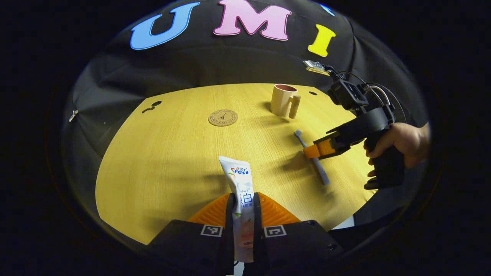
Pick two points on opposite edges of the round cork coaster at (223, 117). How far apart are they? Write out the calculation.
Physical size: about 9.0 cm
Opposite edges: (208, 117), (237, 117)
Apparent size = 237 - 208 = 29 px
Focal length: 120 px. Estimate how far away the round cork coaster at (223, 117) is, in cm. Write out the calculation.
Distance = focal length * physical size / apparent size = 120 * 9.0 / 29 = 37.2 cm
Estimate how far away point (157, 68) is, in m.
0.363
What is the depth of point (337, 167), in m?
0.237
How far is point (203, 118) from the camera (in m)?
0.359
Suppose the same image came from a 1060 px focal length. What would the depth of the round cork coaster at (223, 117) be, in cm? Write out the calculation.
Distance = focal length * physical size / apparent size = 1060 * 9.0 / 29 = 329.0 cm
